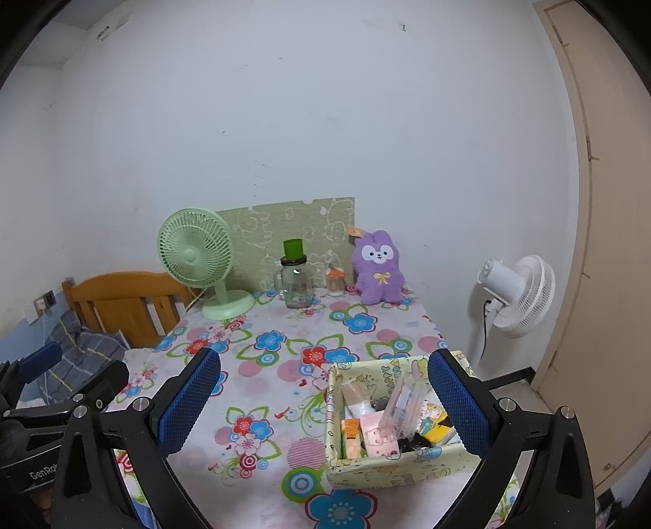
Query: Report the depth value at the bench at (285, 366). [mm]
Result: Around 473 mm.
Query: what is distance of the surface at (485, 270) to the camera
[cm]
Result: 68.1 cm, roughly.
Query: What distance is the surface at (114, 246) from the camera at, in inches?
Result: It's about 30.1 in away.
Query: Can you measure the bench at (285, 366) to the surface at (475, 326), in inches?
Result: The distance is about 32.0 in.
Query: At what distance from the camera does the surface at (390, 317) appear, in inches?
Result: It's about 23.9 in away.
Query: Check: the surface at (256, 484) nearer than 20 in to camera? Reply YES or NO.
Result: YES
